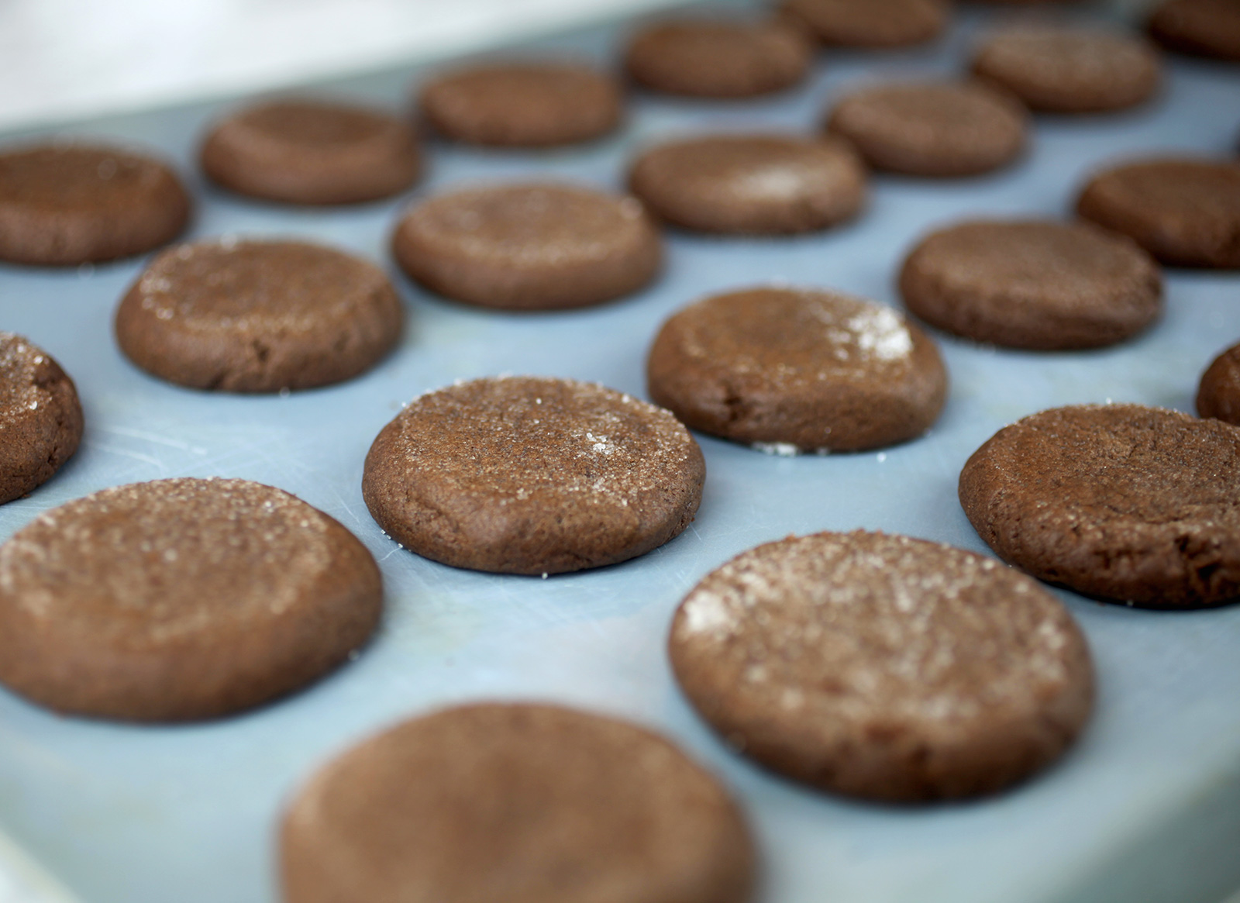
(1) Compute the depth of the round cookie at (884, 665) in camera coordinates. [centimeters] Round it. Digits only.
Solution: 26
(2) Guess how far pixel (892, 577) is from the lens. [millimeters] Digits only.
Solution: 274
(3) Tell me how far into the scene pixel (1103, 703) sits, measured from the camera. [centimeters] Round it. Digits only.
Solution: 27
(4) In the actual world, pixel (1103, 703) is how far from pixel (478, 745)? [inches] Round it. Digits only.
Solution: 4
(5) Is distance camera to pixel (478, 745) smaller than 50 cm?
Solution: Yes.
